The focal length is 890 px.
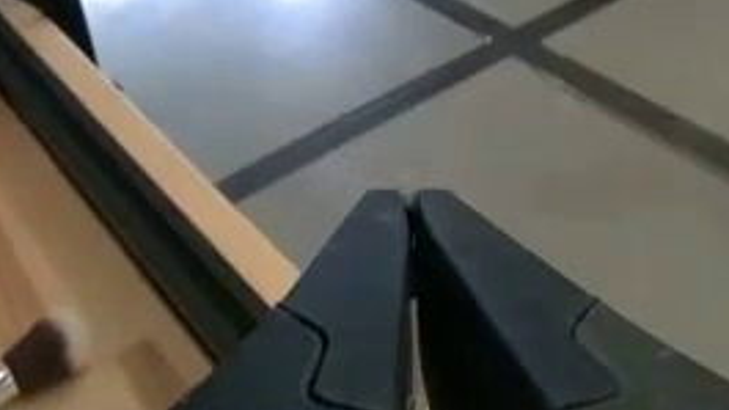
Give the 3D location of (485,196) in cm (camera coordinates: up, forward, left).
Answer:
(1.8, 156.2, -20.6)

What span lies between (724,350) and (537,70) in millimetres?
711

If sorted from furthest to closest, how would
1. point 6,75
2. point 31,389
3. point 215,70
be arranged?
point 215,70 → point 6,75 → point 31,389

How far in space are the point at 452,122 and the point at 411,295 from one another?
1644 mm

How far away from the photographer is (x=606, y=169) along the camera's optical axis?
158.5 cm

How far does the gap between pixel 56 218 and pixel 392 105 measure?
4.773ft

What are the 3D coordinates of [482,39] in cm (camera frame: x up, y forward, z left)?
(35.7, 191.0, -25.3)

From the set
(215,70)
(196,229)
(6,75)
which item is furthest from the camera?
(215,70)

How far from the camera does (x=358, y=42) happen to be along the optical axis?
193.7 cm

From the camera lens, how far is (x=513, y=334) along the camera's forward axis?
7.3cm

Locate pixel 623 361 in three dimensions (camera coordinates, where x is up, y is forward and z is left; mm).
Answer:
(-11, 69, -19)

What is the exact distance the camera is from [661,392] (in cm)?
6.4

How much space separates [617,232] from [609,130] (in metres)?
0.259

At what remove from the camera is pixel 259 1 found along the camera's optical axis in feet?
6.887

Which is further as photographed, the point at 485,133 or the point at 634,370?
the point at 485,133

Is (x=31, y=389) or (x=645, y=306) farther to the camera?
(x=645, y=306)

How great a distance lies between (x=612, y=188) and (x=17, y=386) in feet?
4.552

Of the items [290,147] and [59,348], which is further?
[290,147]

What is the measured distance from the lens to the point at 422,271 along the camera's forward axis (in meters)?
0.094

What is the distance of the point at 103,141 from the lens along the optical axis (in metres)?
0.332

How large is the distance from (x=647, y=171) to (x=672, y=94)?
9.24 inches

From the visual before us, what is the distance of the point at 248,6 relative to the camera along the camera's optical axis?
6.826 ft

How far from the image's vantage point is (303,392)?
6.4 centimetres
